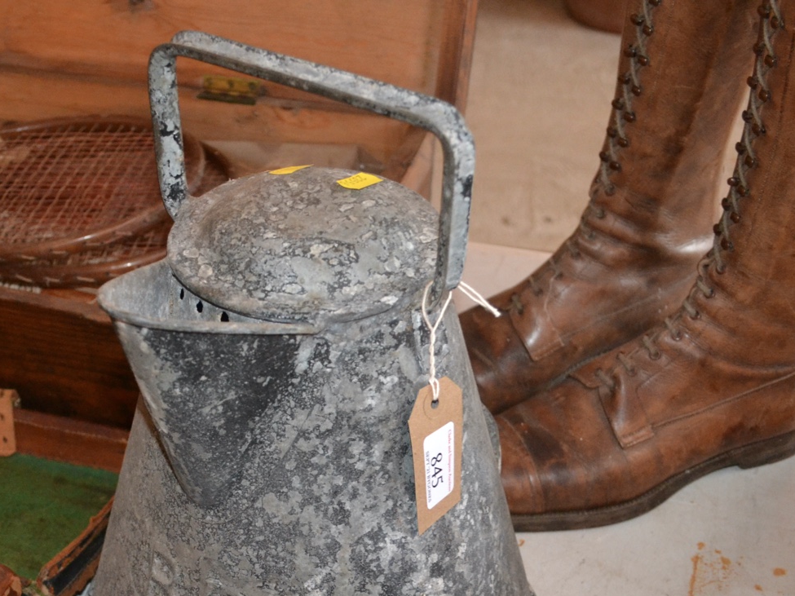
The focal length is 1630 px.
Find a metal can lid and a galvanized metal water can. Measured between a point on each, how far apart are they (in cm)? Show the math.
Metal can lid: at (307, 245), depth ≈ 89.5 cm
Galvanized metal water can: at (306, 524), depth ≈ 94.0 cm
Difference across the image ≈ 15.4 cm
Depth difference = 94.0 - 89.5 = 4.5 cm
Distance = √(difference across the image² + depth difference²) = √(15.4² + 4.5²) = 16.0 cm
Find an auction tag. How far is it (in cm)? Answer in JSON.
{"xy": [436, 452], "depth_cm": 93.6}
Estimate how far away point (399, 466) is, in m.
0.94
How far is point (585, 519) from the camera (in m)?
1.36
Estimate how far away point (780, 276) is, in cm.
121.9
